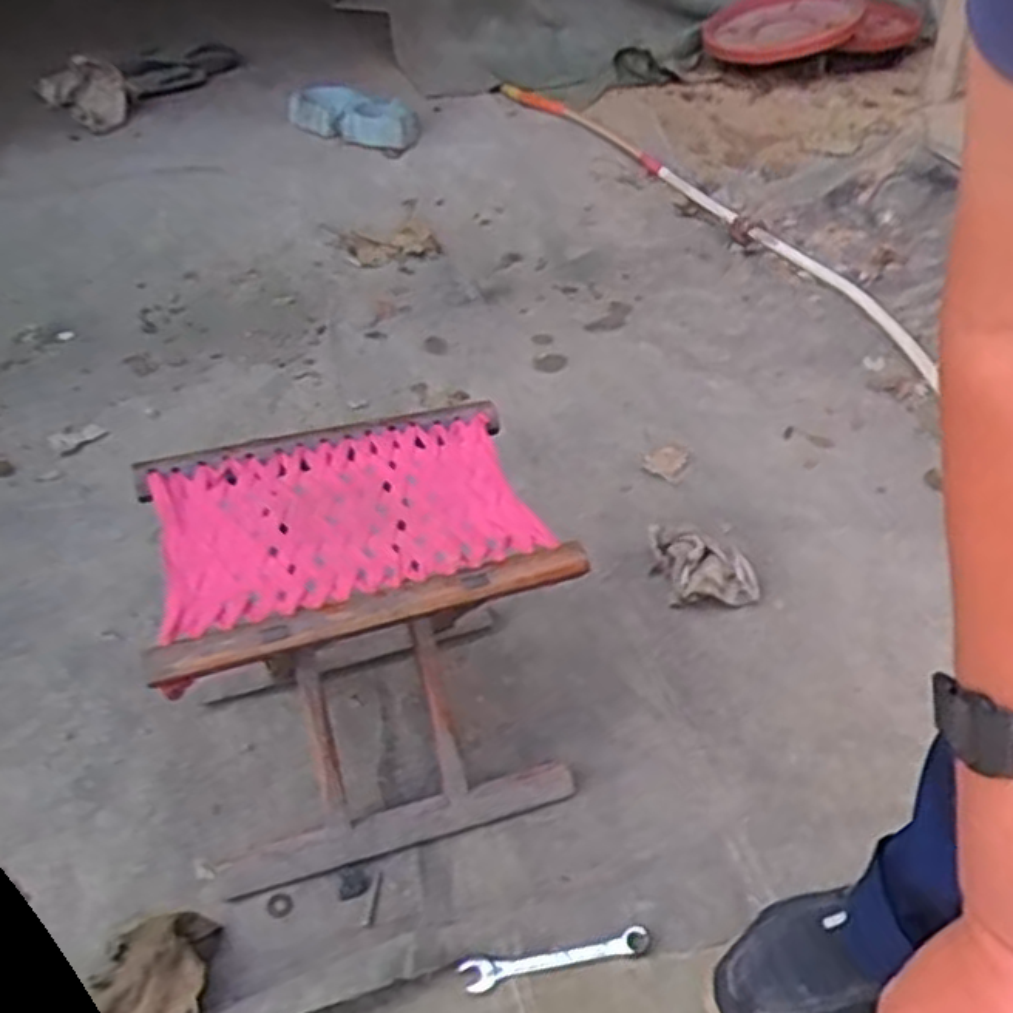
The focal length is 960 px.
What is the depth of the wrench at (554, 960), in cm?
77.9
